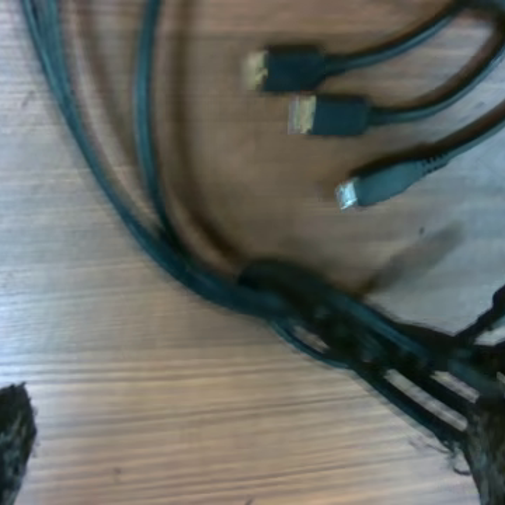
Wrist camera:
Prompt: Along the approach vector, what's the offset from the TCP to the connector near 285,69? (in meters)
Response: 0.092 meters.

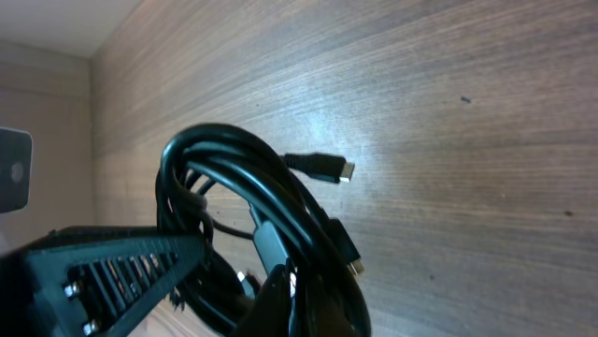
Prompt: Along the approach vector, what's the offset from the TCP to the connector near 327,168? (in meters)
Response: 0.079 meters.

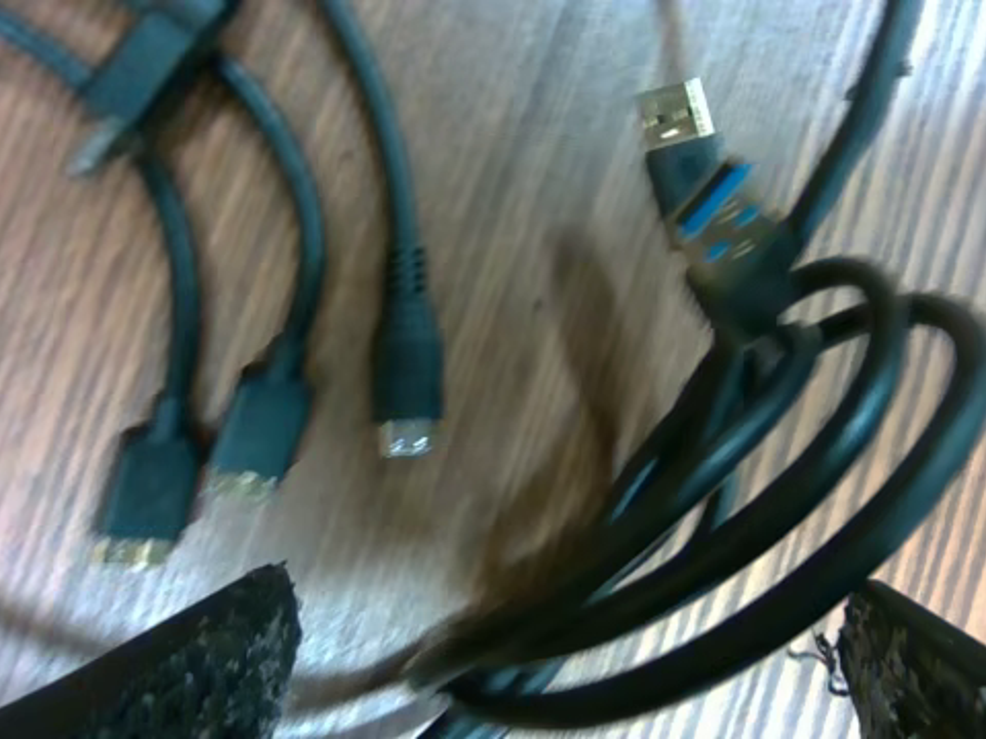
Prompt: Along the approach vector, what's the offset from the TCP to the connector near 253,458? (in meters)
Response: 0.042 meters.

